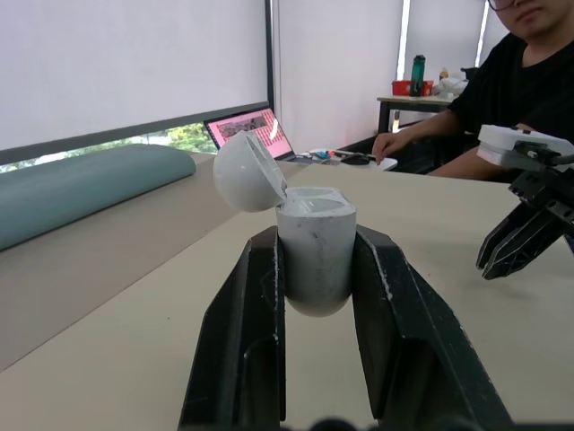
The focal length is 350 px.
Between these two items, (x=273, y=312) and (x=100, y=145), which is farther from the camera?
(x=100, y=145)

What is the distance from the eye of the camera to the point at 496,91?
927 mm

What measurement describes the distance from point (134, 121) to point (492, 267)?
0.92 metres

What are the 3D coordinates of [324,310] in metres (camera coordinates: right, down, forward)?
(0.009, 0.023, 0.087)

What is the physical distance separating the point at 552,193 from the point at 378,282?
25.5cm

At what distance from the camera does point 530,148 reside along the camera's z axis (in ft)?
0.85

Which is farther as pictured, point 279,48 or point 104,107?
point 279,48

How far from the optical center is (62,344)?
0.26 metres

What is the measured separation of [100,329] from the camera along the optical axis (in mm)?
272

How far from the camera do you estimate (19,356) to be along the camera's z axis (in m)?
0.25

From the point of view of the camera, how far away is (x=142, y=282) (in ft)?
1.08

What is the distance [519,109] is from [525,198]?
0.78m

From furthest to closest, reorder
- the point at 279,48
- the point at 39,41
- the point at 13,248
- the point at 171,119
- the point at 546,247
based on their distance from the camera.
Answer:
the point at 279,48 → the point at 171,119 → the point at 39,41 → the point at 13,248 → the point at 546,247

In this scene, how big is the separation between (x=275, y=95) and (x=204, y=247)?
1.14 meters

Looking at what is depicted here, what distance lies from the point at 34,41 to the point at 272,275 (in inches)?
35.41

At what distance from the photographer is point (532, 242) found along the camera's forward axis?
0.27 metres

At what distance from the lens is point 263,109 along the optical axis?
4.074 ft

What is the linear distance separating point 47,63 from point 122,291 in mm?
676

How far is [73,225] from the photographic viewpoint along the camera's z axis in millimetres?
451

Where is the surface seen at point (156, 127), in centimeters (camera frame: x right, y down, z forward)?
(-37.3, -25.0, 99.3)

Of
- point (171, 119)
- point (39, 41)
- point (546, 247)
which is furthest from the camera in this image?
point (171, 119)

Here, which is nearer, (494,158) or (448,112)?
(494,158)

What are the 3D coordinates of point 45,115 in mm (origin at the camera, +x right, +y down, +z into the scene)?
(-521, -215, 747)
